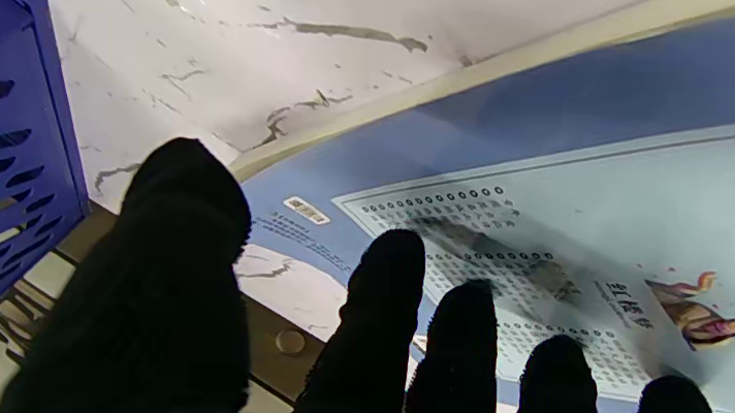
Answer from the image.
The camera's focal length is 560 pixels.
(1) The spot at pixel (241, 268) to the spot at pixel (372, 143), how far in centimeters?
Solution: 19.3
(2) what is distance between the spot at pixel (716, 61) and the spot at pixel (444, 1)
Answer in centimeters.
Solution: 5.2
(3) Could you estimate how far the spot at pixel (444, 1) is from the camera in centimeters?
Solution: 11.1
